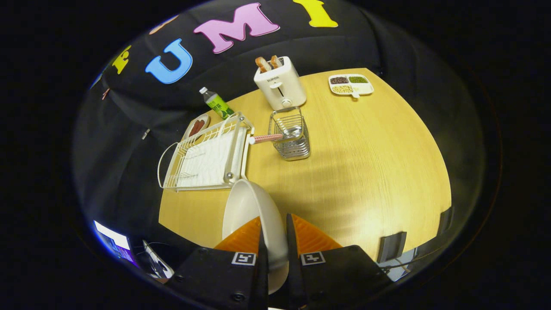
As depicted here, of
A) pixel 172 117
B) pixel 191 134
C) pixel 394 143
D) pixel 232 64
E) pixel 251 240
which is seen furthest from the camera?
pixel 172 117

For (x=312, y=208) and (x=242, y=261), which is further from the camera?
(x=312, y=208)

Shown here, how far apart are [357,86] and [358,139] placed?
9.88 inches

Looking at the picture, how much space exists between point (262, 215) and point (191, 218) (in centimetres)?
45.8

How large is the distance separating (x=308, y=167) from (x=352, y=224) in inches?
7.08

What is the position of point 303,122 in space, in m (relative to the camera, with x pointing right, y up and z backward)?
(0.051, 0.093, -0.288)

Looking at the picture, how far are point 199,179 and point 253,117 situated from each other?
342 mm

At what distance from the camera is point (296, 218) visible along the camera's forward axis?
13.0 cm

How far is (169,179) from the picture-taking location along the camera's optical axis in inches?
20.11

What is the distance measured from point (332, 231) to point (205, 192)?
41.0 centimetres

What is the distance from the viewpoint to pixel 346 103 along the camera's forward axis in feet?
1.217

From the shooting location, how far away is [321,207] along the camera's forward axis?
26.7cm

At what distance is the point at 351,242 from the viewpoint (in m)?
0.202

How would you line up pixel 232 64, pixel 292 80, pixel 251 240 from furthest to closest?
pixel 232 64, pixel 292 80, pixel 251 240

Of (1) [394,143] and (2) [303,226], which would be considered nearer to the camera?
(2) [303,226]

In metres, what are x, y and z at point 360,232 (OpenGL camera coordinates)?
(0.156, -0.159, -0.206)

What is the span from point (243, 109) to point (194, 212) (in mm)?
528

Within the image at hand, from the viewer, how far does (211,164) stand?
46.2 cm

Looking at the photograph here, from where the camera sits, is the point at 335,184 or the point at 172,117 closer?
the point at 335,184

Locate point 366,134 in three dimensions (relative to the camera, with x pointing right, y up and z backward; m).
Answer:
(0.217, 0.075, -0.300)

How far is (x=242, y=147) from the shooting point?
42.7cm

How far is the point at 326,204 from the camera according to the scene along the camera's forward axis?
0.267m

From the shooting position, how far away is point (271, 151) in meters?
0.397
